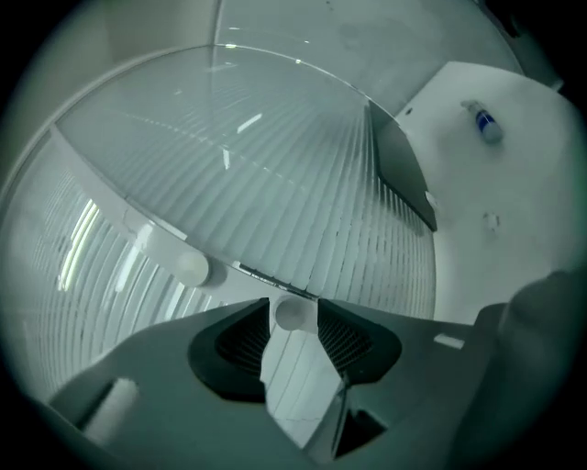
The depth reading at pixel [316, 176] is 22.2 centimeters.
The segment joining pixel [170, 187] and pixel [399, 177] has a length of 42.2 centimeters.
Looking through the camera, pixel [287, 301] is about 11.3 centimeters away.
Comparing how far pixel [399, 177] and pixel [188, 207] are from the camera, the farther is pixel [399, 177].
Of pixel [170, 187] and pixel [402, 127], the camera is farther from pixel [402, 127].
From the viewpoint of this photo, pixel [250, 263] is 14.5 centimeters away.
